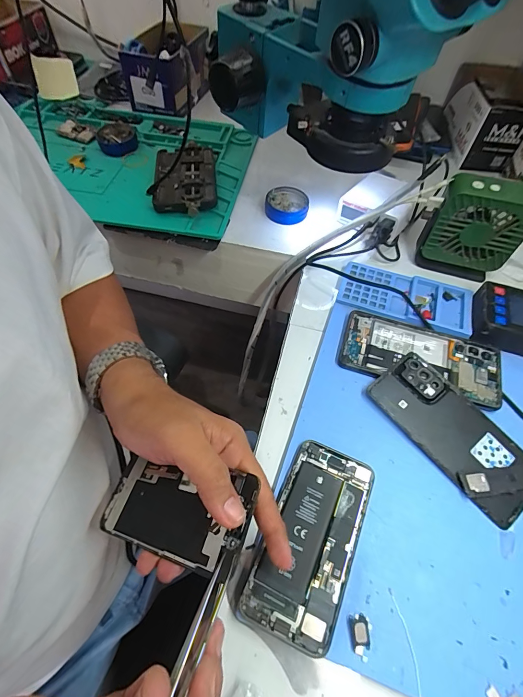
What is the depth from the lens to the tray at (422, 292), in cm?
40.5
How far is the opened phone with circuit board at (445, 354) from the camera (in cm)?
36.0
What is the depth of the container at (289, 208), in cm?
50.0
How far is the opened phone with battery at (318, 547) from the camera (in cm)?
27.1
